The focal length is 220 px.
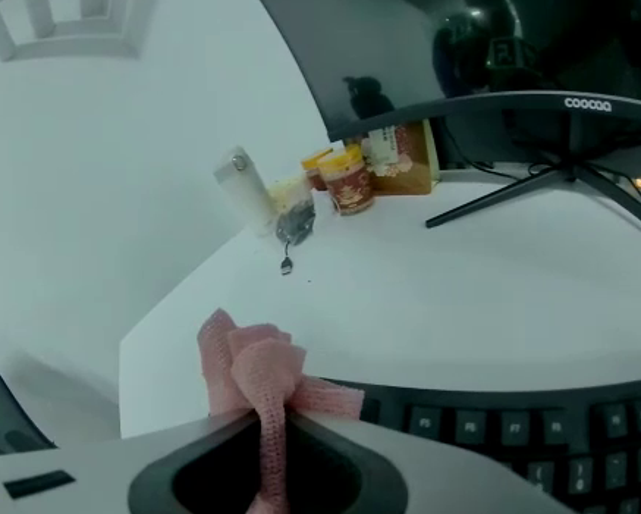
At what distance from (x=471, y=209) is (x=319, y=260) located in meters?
0.19

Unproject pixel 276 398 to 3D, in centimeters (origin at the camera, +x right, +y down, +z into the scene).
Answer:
(-1.7, 5.9, 8.0)

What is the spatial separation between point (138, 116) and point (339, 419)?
46.41 inches

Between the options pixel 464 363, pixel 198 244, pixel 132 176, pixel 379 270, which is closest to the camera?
pixel 464 363

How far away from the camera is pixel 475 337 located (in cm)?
13.6

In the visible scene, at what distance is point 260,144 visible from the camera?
0.68 meters

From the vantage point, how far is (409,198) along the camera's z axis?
0.33 metres

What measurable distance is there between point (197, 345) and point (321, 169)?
0.31m

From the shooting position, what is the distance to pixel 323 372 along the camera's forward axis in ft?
0.51

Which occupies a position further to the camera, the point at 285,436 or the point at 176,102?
the point at 176,102

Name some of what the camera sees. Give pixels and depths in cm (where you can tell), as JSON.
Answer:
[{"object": "keyboard", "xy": [562, 426]}, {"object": "cloth", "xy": [255, 367], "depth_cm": 8.6}]

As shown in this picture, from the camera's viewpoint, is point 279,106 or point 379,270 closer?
point 379,270

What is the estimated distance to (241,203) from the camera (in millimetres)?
400

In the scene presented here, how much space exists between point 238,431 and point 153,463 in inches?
1.29

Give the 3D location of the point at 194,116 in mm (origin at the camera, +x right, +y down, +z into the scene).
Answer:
(-472, -592, 757)

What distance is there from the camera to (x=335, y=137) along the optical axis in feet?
1.05

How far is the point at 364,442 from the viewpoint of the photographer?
61mm

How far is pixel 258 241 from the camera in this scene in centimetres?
42.8
